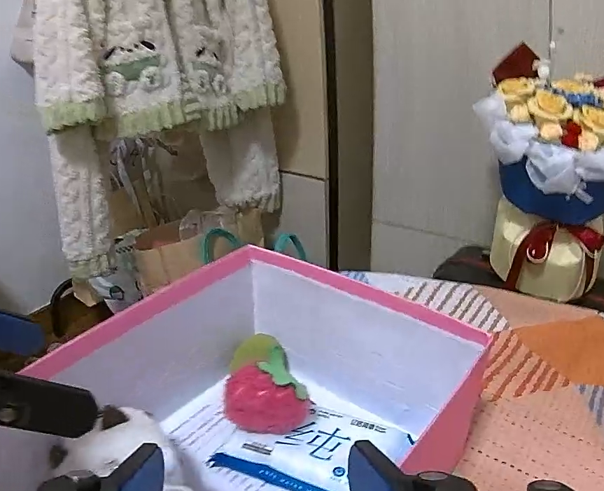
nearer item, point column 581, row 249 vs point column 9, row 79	Point column 581, row 249
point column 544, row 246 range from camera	76.9 cm
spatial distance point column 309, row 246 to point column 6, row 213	92.9 cm
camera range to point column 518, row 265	79.9 cm
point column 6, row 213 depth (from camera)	142.8 cm
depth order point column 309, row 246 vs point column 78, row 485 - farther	Point column 309, row 246
